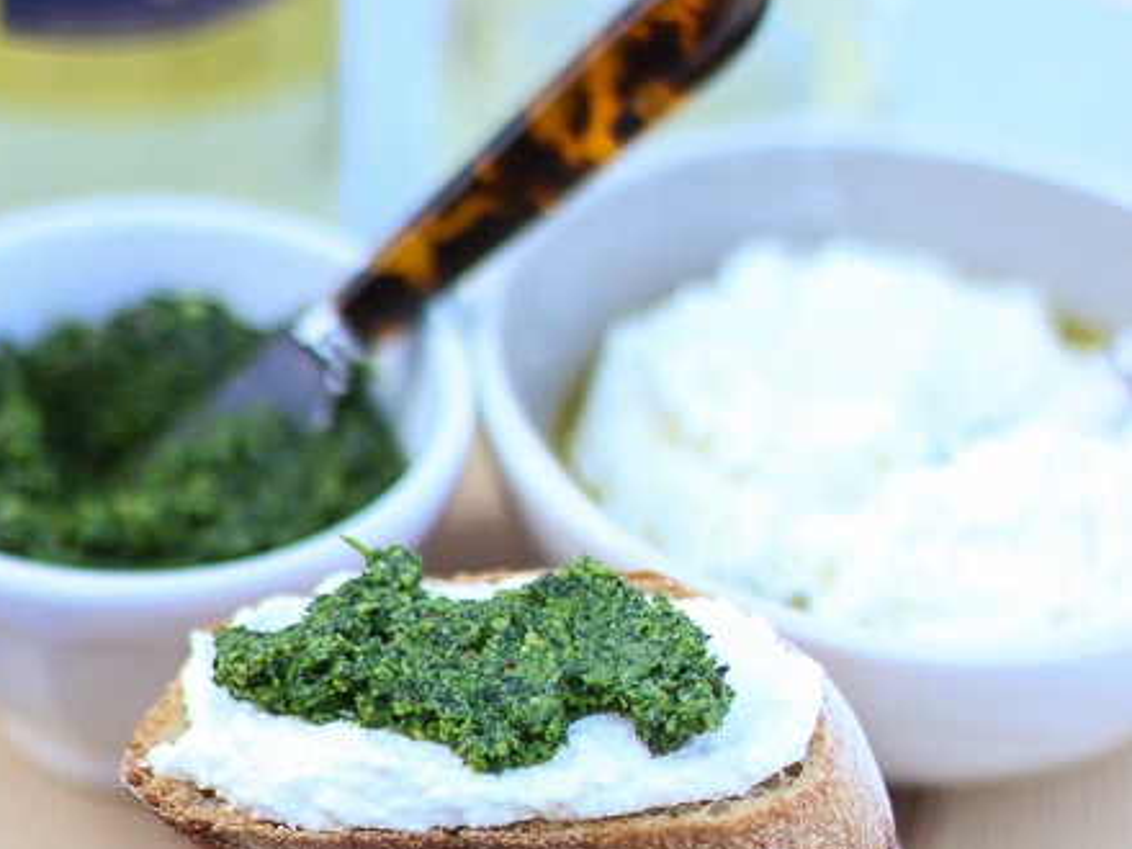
the surface at (436, 809) distance from the green pesto dollop at (482, 659): 2.3 cm
the pesto in bowl at (114, 451) range from camera: 50.8 cm
est. distance the pesto in bowl at (114, 451) to the tortoiseshell knife handle at (567, 129): 9.4 cm
the tortoiseshell knife handle depth: 48.8 cm
viewer distance to the green pesto dollop at (482, 659): 40.9 cm
d(the surface at (117, 21), the ricotta cheese spread at (487, 798)): 20.3 cm
range to the ricotta cheese spread at (487, 798): 39.9 cm
